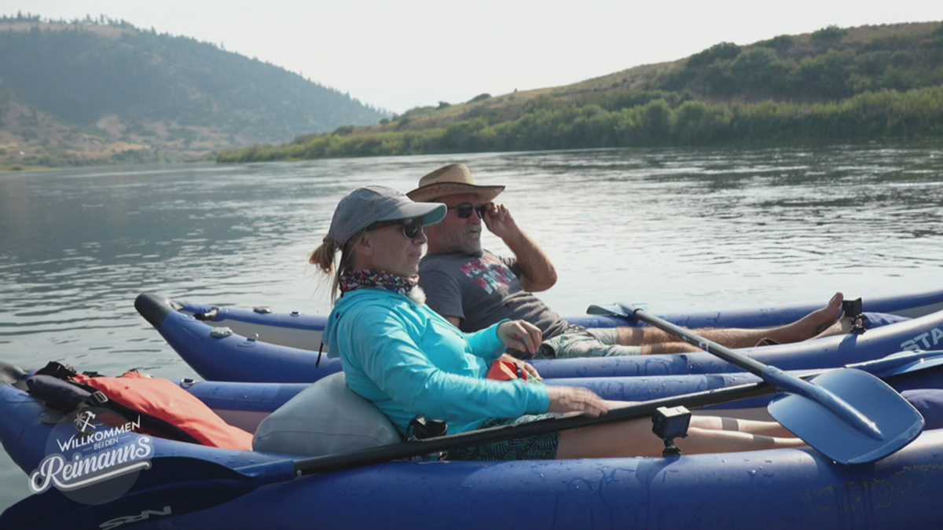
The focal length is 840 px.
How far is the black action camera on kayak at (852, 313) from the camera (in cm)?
436.3
